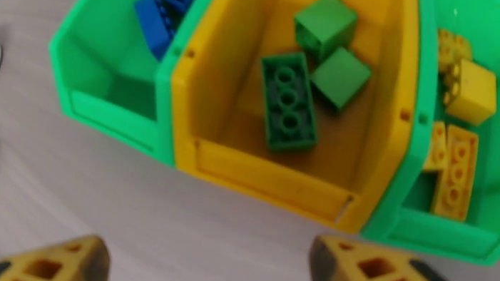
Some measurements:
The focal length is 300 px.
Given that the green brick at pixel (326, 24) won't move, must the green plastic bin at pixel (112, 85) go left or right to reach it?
Right
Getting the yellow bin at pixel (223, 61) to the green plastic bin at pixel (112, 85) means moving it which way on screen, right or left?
Left
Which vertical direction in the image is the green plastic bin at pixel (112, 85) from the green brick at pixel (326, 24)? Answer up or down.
Down
